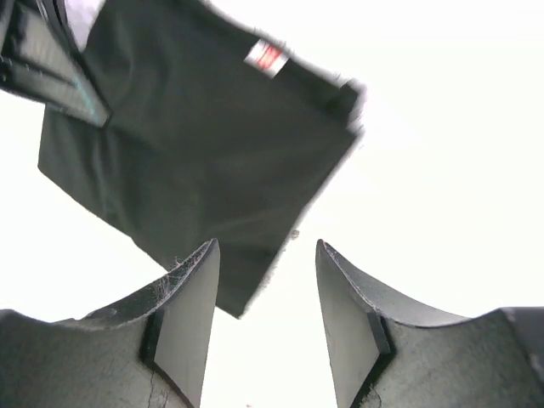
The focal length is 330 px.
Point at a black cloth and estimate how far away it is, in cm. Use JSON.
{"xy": [212, 148], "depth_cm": 28.9}
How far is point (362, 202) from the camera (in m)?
0.28
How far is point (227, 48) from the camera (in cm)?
28.7
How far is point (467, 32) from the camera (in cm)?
25.9
